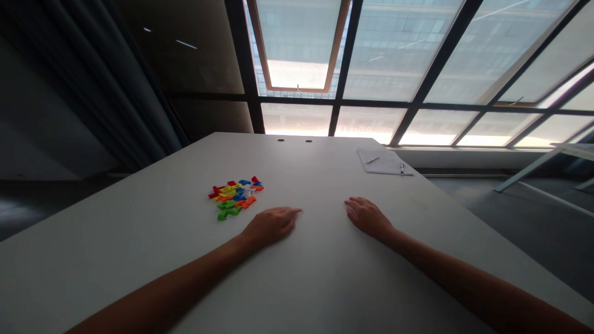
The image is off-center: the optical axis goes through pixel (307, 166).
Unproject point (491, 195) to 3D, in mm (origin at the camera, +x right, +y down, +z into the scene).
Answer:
(2145, 446, 1694)

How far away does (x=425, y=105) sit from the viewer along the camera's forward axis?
5.002 feet

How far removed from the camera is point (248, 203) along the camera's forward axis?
18.05 inches

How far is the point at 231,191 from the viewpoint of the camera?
1.635ft

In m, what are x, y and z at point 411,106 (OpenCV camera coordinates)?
(1.097, -0.851, 1.544)

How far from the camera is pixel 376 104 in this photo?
4.925 feet

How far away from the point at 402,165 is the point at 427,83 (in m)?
1.36

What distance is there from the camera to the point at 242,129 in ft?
5.10

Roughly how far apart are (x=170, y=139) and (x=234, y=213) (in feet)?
5.66

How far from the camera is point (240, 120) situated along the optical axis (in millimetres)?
1478

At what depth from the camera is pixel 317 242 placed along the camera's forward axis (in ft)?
1.13

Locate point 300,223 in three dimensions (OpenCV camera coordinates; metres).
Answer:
(-0.024, 0.209, 0.404)

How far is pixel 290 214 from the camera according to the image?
1.232 ft

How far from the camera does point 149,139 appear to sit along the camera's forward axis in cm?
137.9
